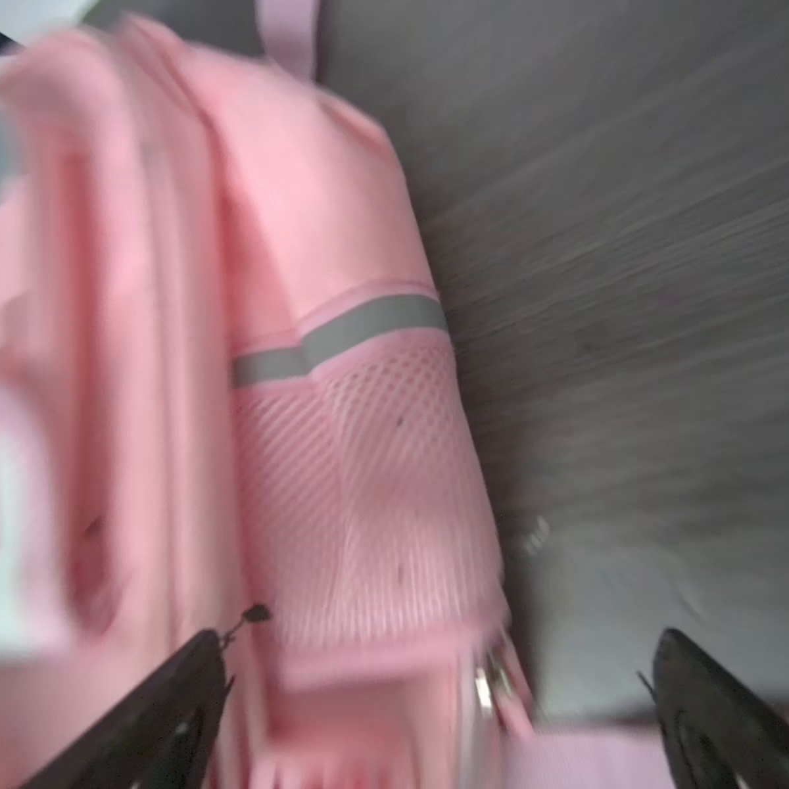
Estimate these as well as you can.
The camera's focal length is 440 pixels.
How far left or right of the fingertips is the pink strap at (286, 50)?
left by 6.5 centimeters
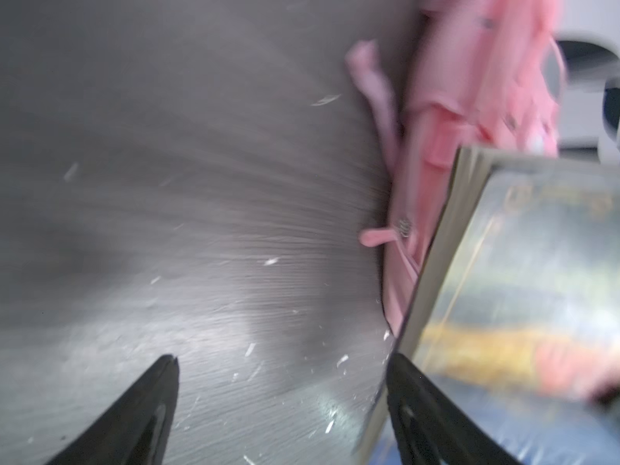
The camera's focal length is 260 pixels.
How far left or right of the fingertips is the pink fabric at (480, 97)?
right by 16.6 centimeters
